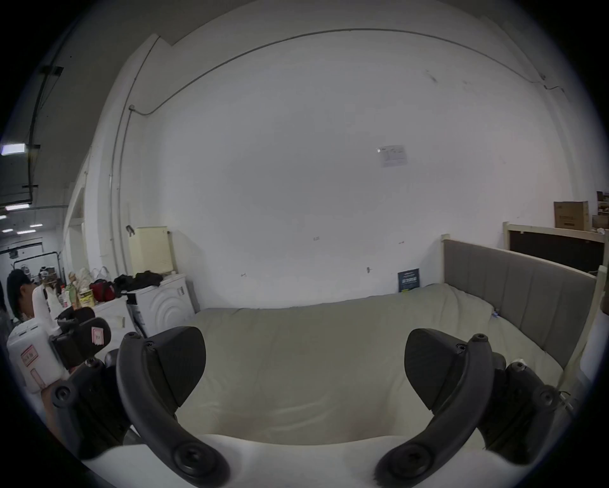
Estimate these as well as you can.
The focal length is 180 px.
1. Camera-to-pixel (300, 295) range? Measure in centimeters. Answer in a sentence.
Pixel (300, 295) sits about 135 centimeters away.
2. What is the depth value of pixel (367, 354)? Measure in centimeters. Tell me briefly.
Around 63 centimeters.
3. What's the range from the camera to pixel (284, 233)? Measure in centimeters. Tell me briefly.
Roughly 134 centimeters.
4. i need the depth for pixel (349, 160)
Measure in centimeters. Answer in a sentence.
It's roughly 120 centimeters from the lens.
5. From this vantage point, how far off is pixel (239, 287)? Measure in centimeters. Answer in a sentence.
Its depth is about 145 centimeters.
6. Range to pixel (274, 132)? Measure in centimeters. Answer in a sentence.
Its depth is about 128 centimeters.
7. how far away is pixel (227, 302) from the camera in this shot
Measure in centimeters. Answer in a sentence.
I'd estimate 149 centimeters.
